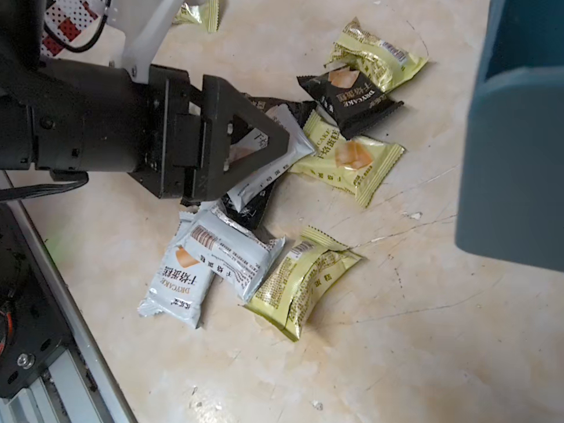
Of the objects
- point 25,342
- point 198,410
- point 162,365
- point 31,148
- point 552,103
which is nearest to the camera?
point 552,103

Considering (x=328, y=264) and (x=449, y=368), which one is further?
(x=328, y=264)

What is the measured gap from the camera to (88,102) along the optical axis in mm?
213

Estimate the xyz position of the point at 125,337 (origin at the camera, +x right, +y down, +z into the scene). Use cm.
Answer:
(-12.9, 9.8, 31.7)

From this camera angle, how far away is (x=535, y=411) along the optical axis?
0.21 metres

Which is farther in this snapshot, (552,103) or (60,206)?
(60,206)

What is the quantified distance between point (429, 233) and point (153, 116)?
0.653 feet

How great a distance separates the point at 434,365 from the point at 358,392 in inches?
2.01

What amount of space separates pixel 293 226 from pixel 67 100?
17.5cm

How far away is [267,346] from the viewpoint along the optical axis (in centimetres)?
27.8

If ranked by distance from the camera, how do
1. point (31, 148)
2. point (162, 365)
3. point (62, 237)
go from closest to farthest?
1. point (31, 148)
2. point (162, 365)
3. point (62, 237)

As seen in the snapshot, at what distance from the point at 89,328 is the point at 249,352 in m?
0.15

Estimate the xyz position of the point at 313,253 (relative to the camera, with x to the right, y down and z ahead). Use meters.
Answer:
(0.022, 0.028, 0.268)

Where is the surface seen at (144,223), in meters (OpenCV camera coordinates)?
(-0.127, 0.012, 0.366)

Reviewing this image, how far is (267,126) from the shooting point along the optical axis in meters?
0.28

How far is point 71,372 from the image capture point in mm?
315

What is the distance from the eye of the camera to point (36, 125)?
0.659 ft

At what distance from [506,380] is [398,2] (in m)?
0.33

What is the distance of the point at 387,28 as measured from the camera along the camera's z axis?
38.2 centimetres

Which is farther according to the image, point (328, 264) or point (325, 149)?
point (325, 149)

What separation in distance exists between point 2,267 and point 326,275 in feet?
0.94

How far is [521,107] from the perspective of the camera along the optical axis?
6.2 centimetres

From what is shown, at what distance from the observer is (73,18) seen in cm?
58.9
